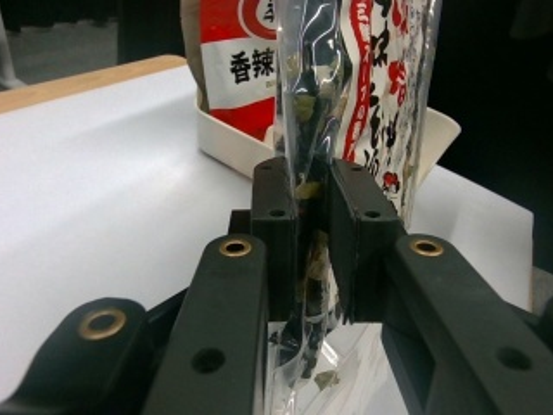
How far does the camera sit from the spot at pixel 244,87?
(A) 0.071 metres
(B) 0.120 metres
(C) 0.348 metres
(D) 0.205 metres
C
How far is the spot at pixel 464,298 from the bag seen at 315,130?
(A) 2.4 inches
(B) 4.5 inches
A
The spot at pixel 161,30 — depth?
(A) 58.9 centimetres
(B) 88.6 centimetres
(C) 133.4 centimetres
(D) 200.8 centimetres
C
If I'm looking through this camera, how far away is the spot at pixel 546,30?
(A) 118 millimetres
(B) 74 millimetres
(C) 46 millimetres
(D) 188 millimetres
D
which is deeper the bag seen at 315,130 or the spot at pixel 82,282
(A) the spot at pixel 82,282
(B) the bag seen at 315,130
A
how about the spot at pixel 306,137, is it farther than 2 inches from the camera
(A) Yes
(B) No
A
